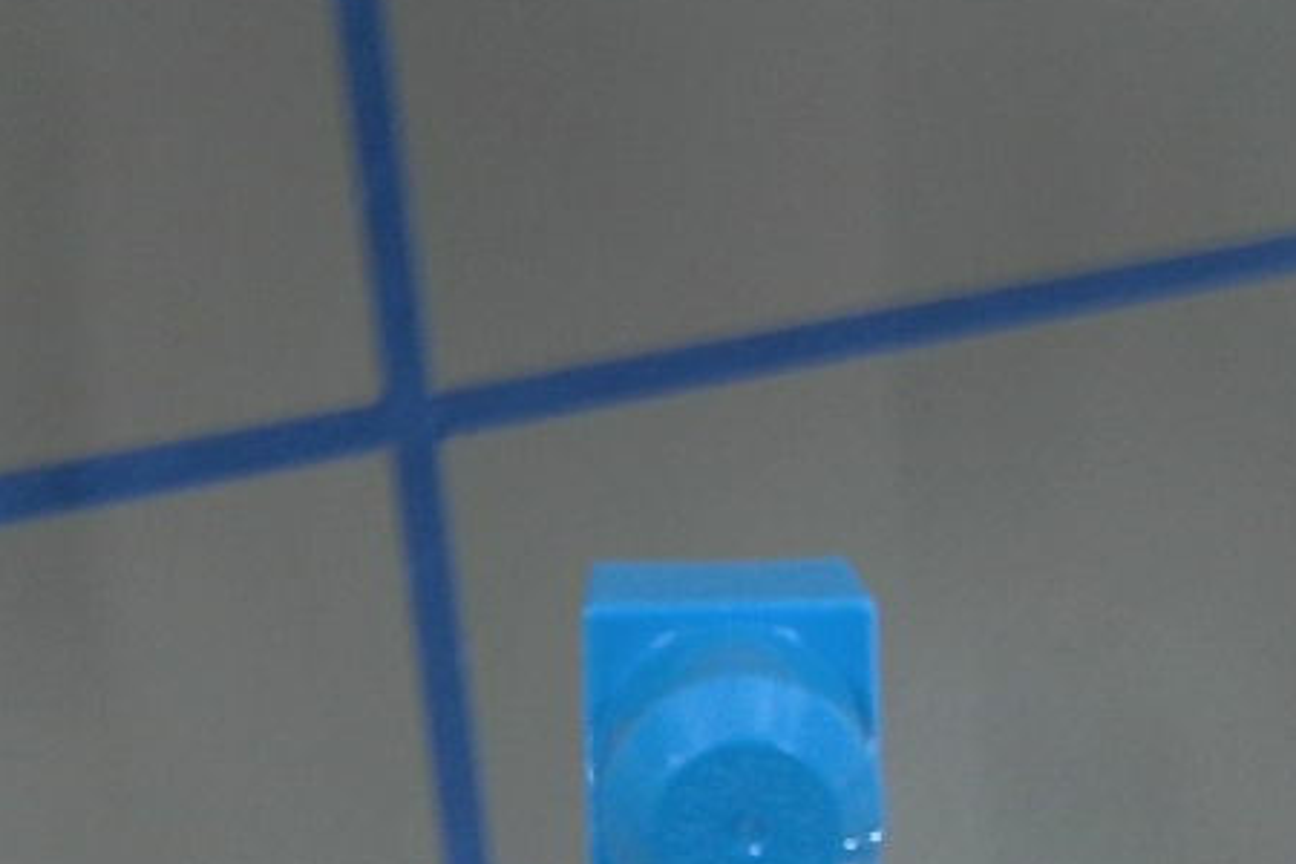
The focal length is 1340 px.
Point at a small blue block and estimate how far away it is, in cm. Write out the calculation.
Position in the image: (732, 669)
Endpoints: (589, 782), (880, 775)
Span in the image = √((880 − 589)² + (782 − 775)²) = 291 px
Real span ≈ 3.2 cm
Depth = focal length × real span ÷ span in the image = 1340 × 3.2 ÷ 291 = 14.7 cm
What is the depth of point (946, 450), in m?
0.331
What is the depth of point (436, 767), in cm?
30.2
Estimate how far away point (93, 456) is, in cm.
27.4
